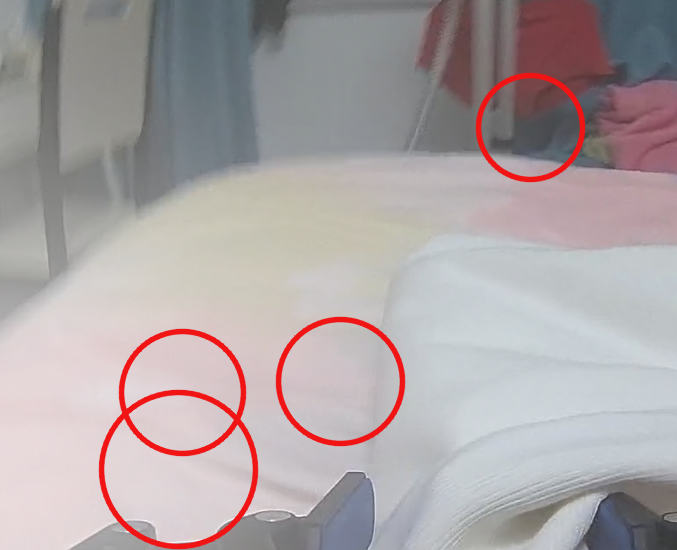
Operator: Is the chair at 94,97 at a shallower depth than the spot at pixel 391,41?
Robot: Yes.
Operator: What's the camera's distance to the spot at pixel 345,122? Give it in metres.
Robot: 1.94
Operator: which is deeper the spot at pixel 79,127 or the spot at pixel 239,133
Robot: spot at pixel 239,133
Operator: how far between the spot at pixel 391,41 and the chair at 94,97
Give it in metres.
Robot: 0.88
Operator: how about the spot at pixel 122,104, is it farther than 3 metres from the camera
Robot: No.
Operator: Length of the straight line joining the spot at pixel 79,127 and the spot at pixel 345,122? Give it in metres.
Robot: 0.87
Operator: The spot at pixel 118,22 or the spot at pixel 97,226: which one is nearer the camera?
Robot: spot at pixel 118,22
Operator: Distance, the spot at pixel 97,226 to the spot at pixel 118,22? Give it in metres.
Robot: 0.49
